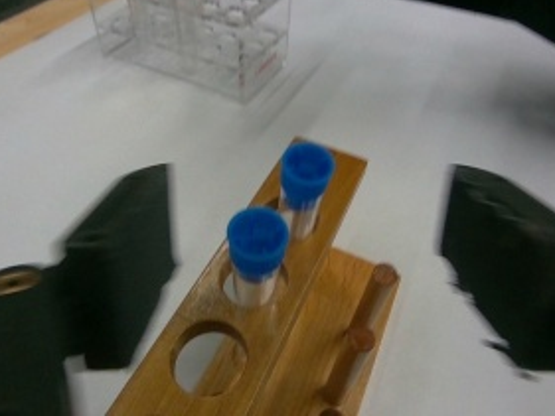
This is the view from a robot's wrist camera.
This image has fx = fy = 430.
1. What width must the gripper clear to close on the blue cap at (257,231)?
It's about 1.4 cm across.
